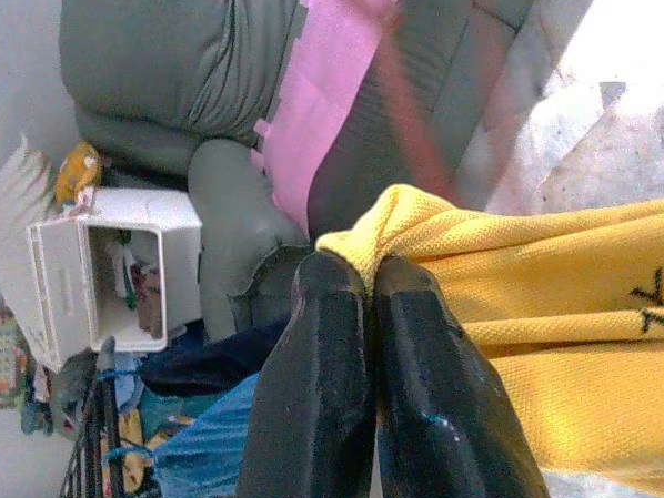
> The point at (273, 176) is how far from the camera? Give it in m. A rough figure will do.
That's 1.13 m.
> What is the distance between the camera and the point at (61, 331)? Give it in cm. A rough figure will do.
About 111 cm from the camera.
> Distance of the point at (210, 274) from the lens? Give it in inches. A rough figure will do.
The depth is 45 in.
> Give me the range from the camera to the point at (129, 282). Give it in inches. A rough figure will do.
Depth: 50 in.
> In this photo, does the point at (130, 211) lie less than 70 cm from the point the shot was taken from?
no
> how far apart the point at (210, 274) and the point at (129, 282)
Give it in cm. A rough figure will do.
I get 30 cm.
